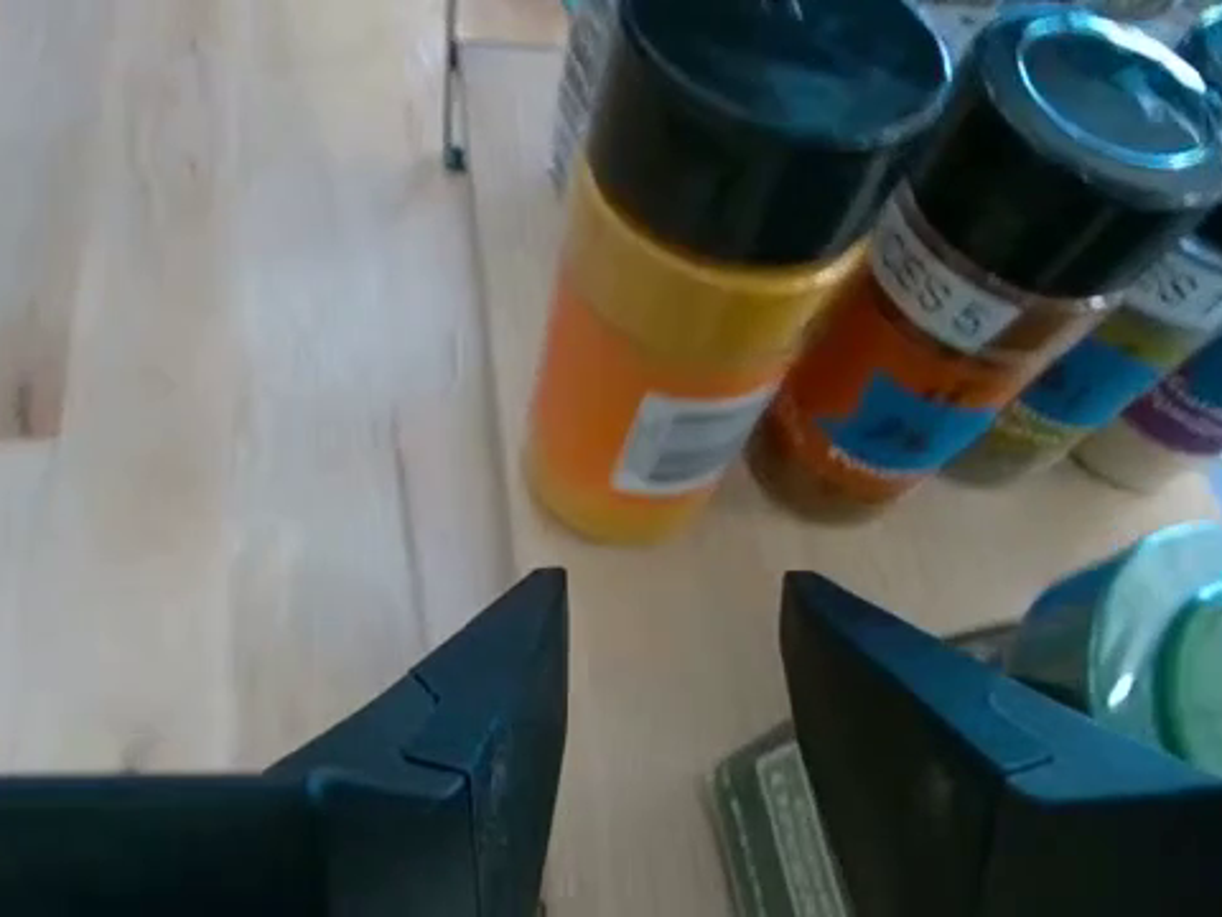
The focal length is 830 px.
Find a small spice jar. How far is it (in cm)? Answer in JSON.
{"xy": [1083, 156], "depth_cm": 11.3}
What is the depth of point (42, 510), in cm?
21.0
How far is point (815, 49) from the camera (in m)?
0.101
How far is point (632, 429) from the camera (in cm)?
14.7
